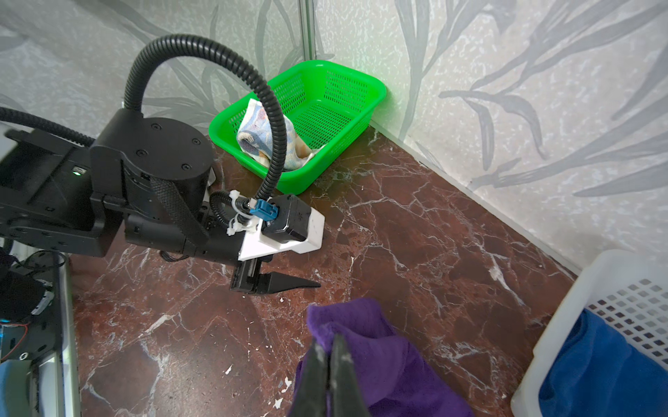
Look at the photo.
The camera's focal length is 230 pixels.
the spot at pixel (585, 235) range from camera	39.2 cm.
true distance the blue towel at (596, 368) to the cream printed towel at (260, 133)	56.7 cm.
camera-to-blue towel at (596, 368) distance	30.3 cm.
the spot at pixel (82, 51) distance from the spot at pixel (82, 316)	48.3 cm.
